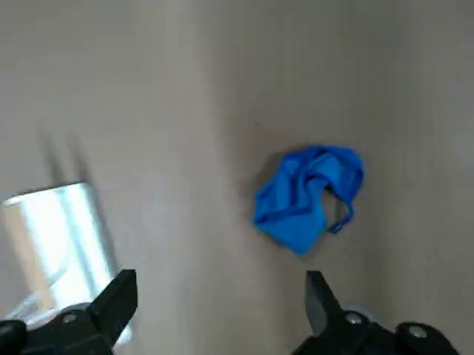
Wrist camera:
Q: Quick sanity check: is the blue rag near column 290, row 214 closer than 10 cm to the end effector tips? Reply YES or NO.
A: NO
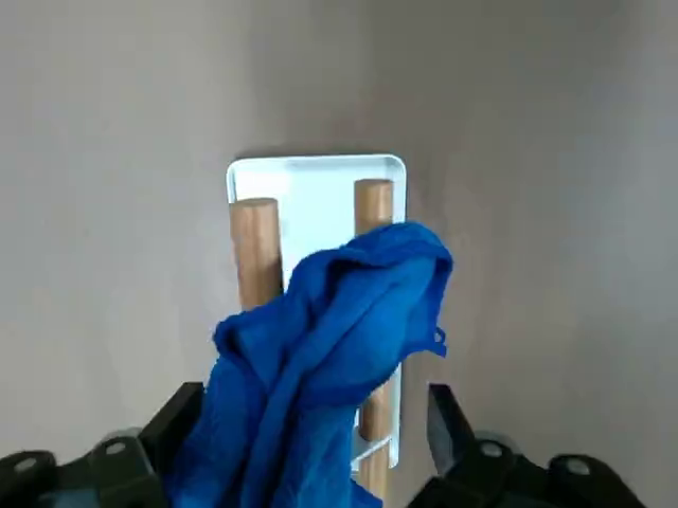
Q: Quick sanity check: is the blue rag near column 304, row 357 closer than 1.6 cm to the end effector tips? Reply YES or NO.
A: NO
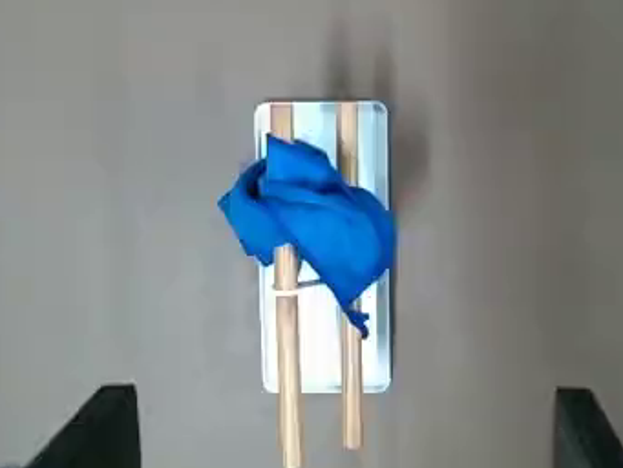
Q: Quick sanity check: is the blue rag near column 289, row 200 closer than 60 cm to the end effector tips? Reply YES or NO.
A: YES
